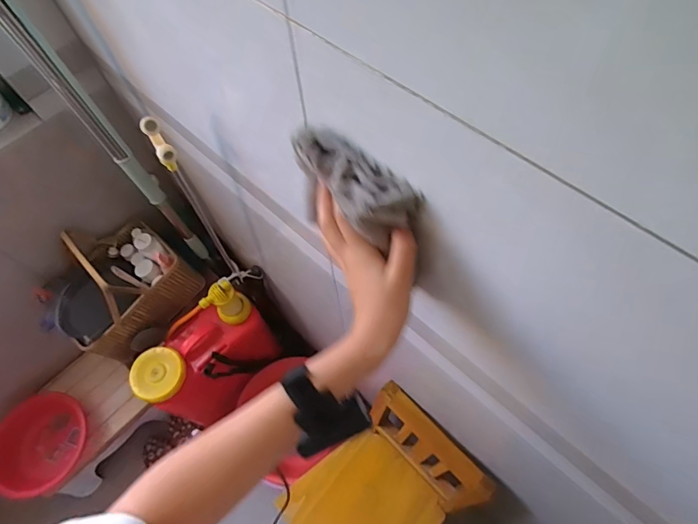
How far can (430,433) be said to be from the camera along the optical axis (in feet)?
2.671

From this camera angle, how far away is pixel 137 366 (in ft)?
3.404

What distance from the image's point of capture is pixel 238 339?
1.118 metres

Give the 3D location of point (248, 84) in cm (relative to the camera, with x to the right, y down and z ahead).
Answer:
(-20.4, -36.0, 88.2)

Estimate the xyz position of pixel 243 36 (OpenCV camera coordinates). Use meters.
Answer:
(-0.201, -0.433, 0.832)

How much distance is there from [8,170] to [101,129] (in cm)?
23.7

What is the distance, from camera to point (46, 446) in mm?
1140

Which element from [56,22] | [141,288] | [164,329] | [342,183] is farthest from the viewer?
[164,329]

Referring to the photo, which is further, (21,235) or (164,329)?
(164,329)

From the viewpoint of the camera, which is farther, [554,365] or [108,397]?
[108,397]

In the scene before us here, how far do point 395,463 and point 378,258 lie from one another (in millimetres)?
811

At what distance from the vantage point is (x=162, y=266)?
1.043m

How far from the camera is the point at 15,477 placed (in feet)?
3.671

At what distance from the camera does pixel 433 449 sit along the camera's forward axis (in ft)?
2.720

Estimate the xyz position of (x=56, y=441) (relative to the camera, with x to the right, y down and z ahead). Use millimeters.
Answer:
(-777, 476, 1153)

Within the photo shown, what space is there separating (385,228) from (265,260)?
776 millimetres

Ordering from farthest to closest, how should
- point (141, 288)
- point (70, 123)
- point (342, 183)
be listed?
point (141, 288), point (70, 123), point (342, 183)

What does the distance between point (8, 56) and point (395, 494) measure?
1.159m

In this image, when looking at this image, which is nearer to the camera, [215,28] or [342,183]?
[342,183]

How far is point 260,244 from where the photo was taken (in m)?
1.068

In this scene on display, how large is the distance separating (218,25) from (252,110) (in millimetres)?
166

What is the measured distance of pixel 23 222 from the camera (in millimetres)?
956
